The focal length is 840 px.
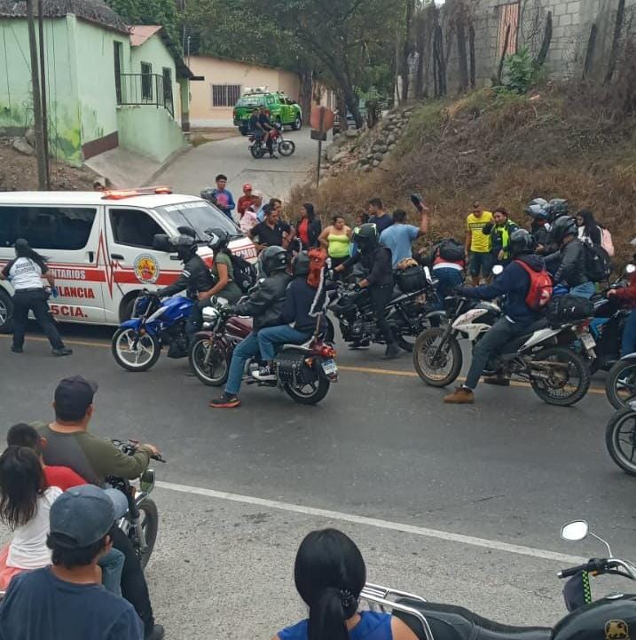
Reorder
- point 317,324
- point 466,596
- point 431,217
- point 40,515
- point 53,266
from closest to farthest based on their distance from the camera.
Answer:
1. point 40,515
2. point 466,596
3. point 317,324
4. point 53,266
5. point 431,217

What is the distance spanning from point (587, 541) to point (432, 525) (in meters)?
1.02

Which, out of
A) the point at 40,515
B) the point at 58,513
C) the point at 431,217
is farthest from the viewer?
the point at 431,217

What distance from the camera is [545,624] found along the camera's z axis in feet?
14.8

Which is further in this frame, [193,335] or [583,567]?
[193,335]

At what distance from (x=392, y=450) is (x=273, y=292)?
193 centimetres

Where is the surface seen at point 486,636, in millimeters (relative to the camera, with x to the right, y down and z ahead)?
(546, 1022, 2719)

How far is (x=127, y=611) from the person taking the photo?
2695 millimetres

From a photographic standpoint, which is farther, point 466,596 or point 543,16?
point 543,16

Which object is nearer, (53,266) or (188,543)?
(188,543)

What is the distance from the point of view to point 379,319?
32.9 ft

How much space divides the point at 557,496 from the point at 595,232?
4547 mm

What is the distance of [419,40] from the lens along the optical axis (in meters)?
22.5

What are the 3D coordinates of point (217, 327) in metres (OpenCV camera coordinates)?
(-1.06, 0.08, 8.84)

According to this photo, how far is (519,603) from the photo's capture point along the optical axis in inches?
185

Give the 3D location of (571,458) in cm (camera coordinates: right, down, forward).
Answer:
(210, 114, 694)

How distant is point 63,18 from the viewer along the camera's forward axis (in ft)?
71.7

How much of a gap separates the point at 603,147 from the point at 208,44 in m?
29.3

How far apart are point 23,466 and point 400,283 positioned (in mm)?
7203

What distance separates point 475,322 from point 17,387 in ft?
16.4

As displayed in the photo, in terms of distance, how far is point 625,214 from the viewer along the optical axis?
1454 centimetres

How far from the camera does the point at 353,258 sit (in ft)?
34.7

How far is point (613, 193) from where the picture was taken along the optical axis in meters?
14.9
